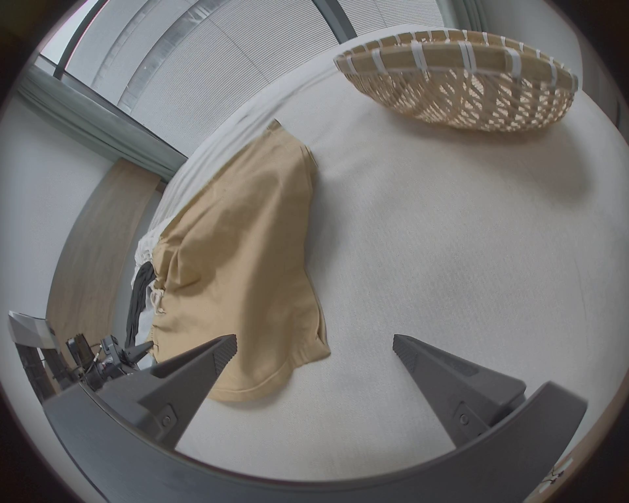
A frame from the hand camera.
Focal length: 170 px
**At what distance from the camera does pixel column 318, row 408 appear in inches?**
Close to 3.8 inches.

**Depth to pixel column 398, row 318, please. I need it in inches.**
3.8 inches, roughly.

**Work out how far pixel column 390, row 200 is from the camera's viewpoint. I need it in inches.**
It's 4.7 inches away.

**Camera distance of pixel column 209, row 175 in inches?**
That's 16.1 inches.

